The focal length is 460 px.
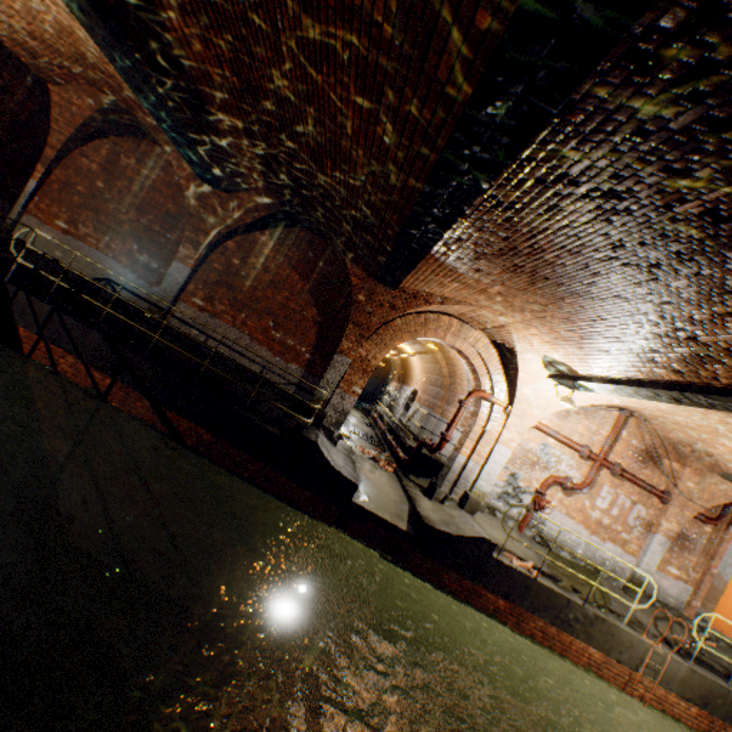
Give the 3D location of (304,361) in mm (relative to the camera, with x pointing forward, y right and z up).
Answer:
(12517, -1707, 152)

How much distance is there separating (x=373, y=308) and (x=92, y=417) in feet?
23.2

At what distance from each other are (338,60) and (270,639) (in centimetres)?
1120

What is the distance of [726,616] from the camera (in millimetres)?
13413

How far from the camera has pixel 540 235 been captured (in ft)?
18.3

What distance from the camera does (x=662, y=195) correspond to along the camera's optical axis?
391 centimetres

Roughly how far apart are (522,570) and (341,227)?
873 cm

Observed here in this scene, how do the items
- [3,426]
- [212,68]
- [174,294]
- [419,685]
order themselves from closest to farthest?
[212,68]
[3,426]
[419,685]
[174,294]

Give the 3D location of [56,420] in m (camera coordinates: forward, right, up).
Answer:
(9.95, -6.83, -1.17)

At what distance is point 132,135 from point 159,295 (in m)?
4.44

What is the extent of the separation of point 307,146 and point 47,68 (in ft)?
24.9

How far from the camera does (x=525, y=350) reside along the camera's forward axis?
11.4m

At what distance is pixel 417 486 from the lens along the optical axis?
14.0 m

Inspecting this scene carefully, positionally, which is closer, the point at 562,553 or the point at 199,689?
the point at 199,689

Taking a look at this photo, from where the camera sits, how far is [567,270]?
6.35 metres

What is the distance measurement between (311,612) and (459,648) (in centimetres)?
338

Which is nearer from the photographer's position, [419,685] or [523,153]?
[523,153]

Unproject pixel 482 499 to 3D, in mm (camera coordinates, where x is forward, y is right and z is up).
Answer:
(12752, 3112, -3557)

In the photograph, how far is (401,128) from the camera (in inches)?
183

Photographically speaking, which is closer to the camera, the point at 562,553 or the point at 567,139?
the point at 567,139

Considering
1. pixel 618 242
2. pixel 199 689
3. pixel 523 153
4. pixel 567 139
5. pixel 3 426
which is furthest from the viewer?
pixel 3 426

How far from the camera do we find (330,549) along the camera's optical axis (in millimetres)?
10629

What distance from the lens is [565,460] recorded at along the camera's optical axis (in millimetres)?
13072
